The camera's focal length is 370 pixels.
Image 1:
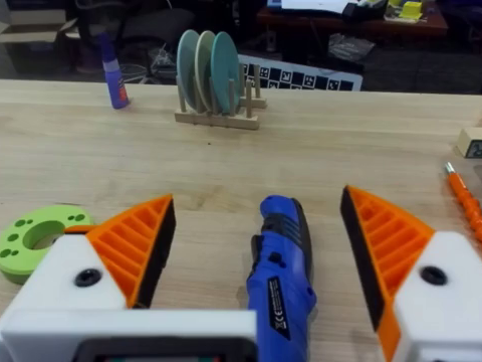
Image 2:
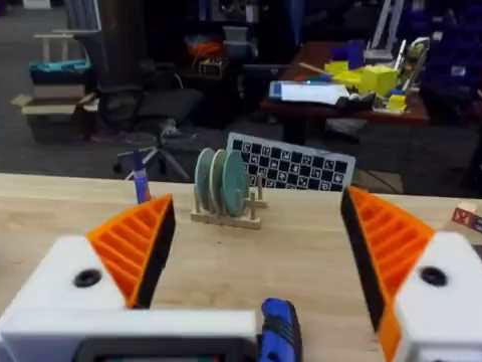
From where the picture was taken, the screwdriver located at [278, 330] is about 42.7cm away.
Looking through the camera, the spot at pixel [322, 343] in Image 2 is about 45.5cm away.
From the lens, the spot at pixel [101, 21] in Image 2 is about 338.9cm away.
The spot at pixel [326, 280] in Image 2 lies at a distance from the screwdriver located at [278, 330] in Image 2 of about 14.7cm.
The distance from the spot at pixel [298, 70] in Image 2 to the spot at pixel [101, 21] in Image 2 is 223.8cm.
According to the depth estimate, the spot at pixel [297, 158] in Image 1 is 48.6cm from the camera.
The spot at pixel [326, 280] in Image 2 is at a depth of 54.5cm.
